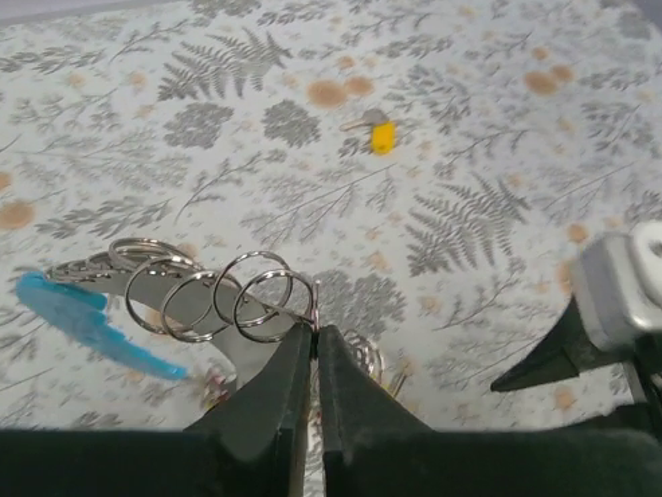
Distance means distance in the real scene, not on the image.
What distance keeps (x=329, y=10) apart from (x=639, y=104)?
15.28 inches

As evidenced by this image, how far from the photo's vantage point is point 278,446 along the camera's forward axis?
0.067m

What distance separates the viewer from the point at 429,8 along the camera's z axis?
65.8 centimetres

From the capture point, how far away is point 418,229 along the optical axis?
483mm

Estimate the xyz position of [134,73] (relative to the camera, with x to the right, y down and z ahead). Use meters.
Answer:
(-0.197, -0.175, 0.525)

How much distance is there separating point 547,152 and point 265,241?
32.3 cm

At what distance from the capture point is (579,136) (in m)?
0.583

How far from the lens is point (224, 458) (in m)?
0.040

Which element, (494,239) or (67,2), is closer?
(494,239)

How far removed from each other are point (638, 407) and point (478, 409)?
0.193 metres

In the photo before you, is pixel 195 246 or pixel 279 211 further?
pixel 279 211

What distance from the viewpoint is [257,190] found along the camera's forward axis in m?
0.476

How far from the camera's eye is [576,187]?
0.544 metres

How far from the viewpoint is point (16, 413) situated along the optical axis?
1.144ft

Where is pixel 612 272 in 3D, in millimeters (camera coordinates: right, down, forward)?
(105, 9, 194)

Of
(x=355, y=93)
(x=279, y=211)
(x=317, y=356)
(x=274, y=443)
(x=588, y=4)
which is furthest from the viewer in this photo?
(x=588, y=4)

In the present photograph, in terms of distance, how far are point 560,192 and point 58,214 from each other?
0.474m
